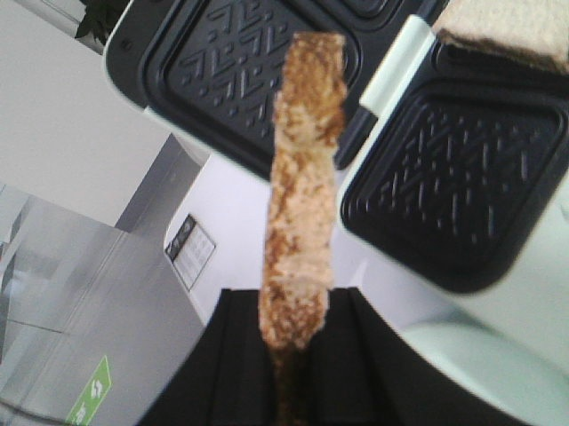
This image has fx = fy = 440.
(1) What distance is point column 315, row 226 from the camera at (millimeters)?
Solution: Close to 95 mm.
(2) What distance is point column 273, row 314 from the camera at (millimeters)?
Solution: Close to 95 mm.
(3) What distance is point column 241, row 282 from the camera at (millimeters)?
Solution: Close to 486 mm.
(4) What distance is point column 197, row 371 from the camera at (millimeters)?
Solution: Close to 87 mm.
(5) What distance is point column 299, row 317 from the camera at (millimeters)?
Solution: Close to 95 mm.
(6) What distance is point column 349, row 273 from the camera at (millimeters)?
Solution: Close to 373 mm.
